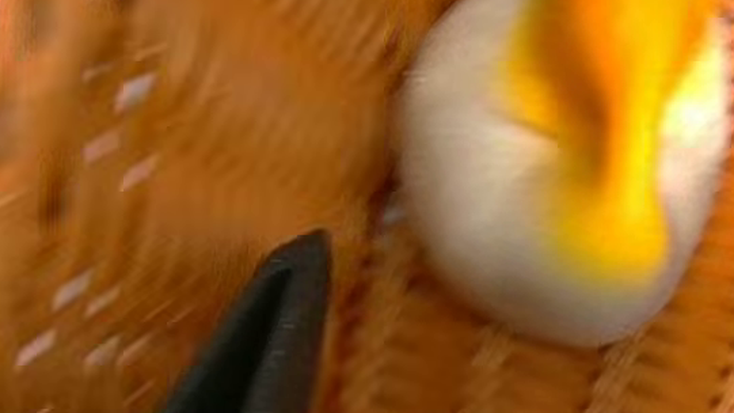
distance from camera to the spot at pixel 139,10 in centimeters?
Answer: It's 11.1 centimeters away.
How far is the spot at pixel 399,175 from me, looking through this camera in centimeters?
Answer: Somewhere near 17.3 centimeters.
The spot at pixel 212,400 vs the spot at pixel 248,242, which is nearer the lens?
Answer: The spot at pixel 212,400, I think.
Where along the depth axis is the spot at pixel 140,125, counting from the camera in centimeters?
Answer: Its depth is about 11.6 centimeters.
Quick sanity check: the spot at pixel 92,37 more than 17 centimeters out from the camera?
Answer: No
